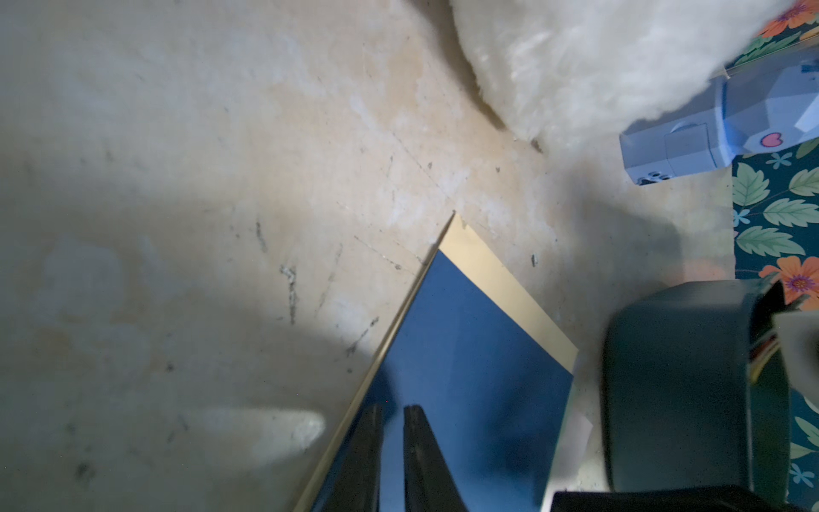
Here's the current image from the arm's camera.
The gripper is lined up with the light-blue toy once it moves 220 millimetres to the right and 80 millimetres up.
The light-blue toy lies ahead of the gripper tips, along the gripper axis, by 147 millimetres.
